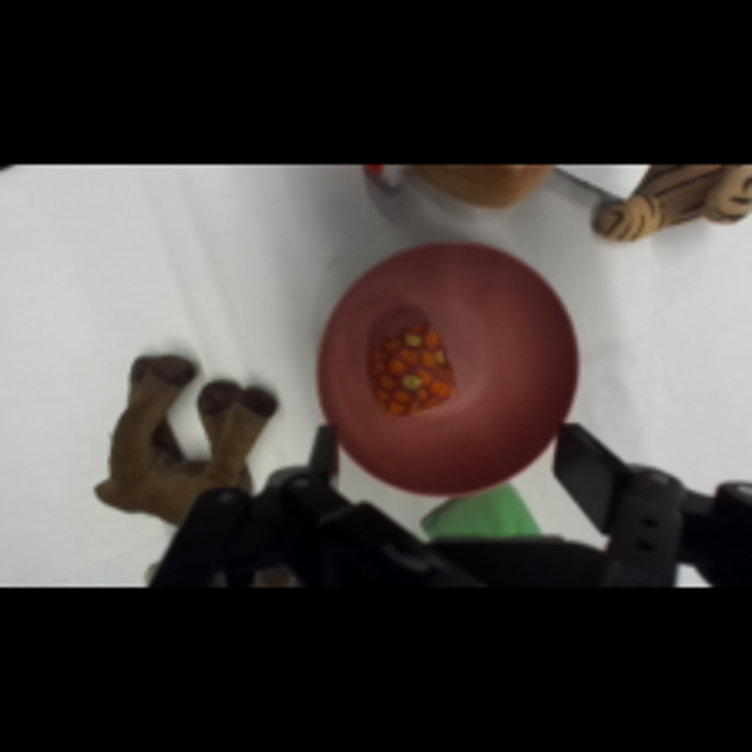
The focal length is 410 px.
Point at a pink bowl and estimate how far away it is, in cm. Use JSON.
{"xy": [511, 344], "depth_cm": 31.4}
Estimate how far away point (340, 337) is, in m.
0.292
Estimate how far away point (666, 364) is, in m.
0.328
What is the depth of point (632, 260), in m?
0.314
